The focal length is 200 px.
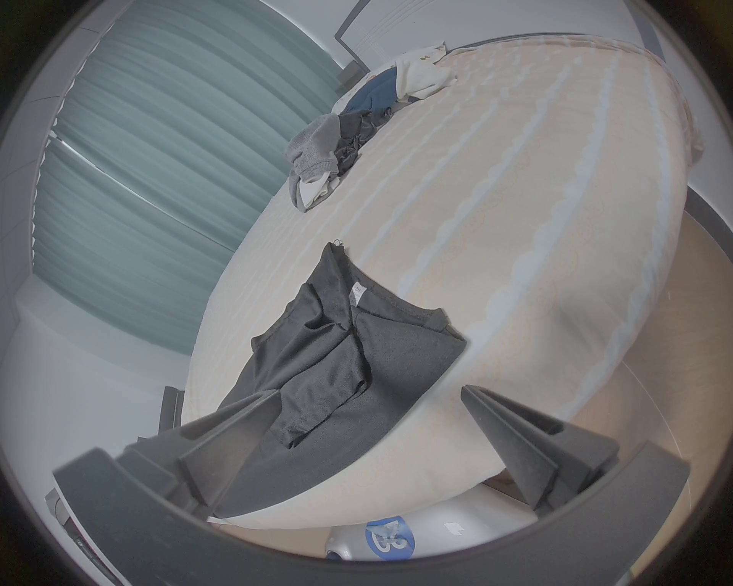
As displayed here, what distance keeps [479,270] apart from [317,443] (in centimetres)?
19.5

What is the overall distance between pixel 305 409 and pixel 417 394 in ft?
0.359

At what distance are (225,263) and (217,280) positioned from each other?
0.201 m

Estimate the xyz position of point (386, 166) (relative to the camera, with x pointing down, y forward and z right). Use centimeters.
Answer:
(-21.0, 29.2, 3.3)

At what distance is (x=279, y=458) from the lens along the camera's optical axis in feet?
0.531

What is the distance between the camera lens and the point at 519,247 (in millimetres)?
115

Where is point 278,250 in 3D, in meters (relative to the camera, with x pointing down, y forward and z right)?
(-0.107, 0.462, -0.216)

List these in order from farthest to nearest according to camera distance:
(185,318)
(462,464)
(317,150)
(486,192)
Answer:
(185,318) > (317,150) > (486,192) > (462,464)

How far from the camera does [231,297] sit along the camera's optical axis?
645 millimetres

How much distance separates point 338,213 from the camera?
323 mm

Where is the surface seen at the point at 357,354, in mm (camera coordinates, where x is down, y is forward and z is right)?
(50, 157, -7)

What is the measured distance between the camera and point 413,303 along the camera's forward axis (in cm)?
15.6

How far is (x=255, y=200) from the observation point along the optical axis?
136.6cm

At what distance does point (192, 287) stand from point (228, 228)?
28.29 inches

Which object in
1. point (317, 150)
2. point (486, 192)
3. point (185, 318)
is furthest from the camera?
point (185, 318)

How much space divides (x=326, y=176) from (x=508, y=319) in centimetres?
39.9

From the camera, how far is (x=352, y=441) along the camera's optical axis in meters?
0.127

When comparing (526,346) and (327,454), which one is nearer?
(526,346)

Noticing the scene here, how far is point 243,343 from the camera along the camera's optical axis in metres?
0.374

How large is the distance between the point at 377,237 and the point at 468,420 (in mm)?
195

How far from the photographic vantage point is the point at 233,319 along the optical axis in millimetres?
503

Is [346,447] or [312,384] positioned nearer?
[346,447]

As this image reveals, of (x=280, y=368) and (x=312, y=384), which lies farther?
(x=280, y=368)
